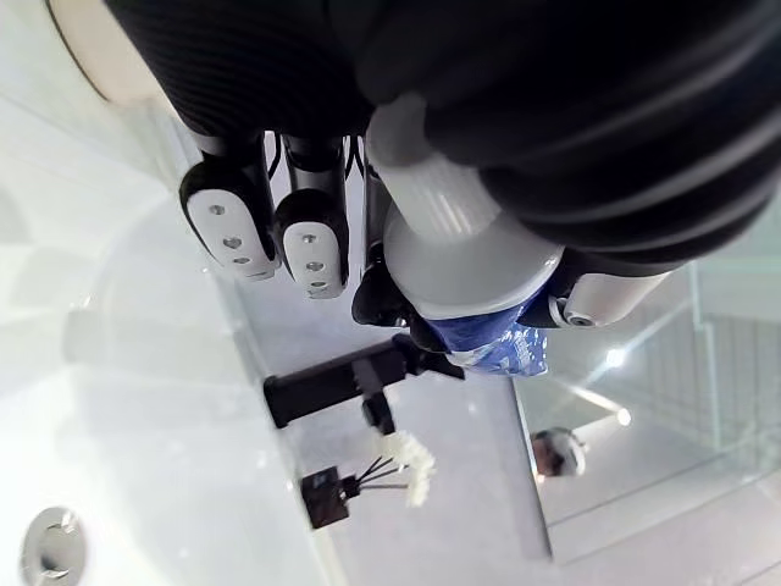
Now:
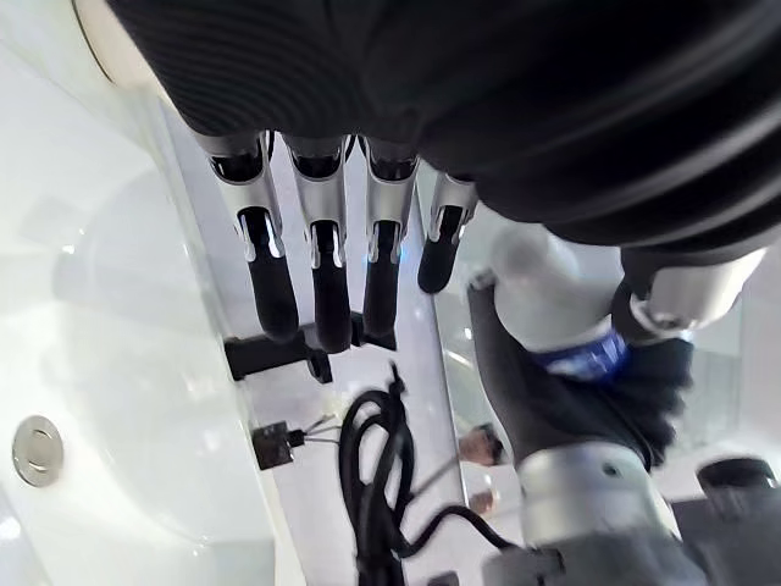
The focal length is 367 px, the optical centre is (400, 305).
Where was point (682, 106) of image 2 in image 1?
on the gripper
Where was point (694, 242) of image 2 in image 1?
on the gripper
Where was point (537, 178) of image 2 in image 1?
on the gripper
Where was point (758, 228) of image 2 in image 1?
on the gripper
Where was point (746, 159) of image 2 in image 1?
on the gripper
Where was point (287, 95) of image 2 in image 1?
on the gripper
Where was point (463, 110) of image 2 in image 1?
on the gripper
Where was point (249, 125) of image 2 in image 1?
on the gripper
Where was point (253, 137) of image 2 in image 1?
on the gripper
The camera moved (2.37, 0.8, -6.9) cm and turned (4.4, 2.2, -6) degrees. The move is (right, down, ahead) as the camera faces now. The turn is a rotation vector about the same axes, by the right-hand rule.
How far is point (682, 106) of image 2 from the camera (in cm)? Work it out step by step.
Match in image 1: it moves with the camera, so can't triangulate
Depth ≈ 4.6 cm
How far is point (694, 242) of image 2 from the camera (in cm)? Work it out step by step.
Match in image 1: it moves with the camera, so can't triangulate
Depth ≈ 7.2 cm
